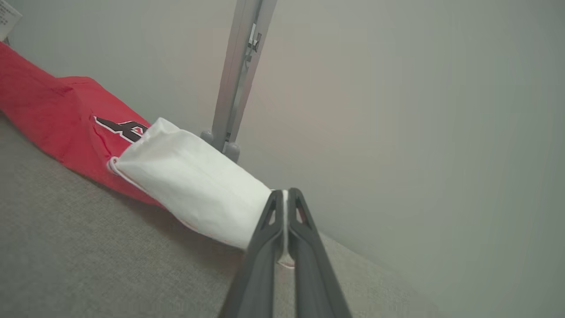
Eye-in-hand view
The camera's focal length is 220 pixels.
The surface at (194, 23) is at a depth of 45.3 cm.
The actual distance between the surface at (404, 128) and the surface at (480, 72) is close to 12.8 cm.
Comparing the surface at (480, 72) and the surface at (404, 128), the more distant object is the surface at (404, 128).
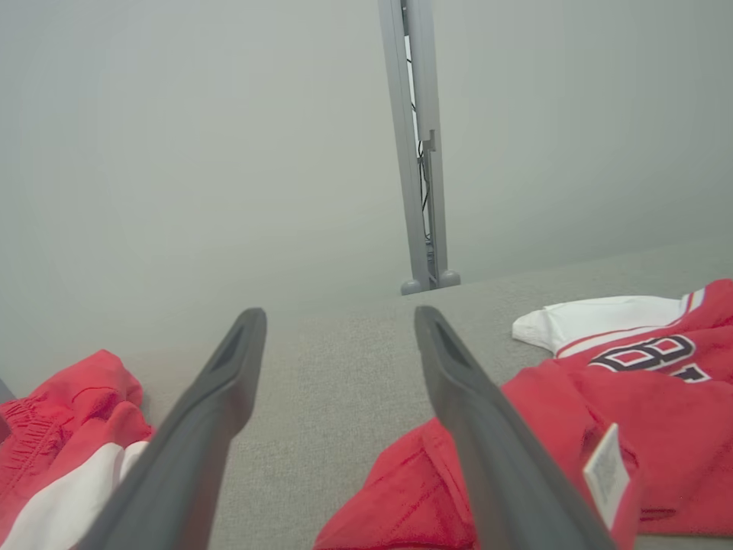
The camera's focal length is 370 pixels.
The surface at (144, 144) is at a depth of 56.8 cm.
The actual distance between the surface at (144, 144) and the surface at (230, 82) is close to 16.8 cm.
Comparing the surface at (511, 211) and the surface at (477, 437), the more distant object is the surface at (511, 211).
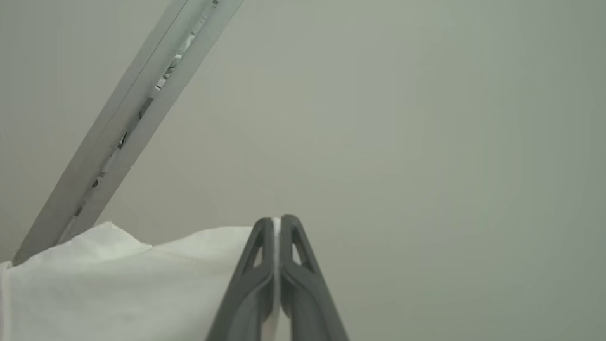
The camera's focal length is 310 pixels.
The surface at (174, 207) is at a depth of 41.5 cm.
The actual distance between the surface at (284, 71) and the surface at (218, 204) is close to 19.2 cm.
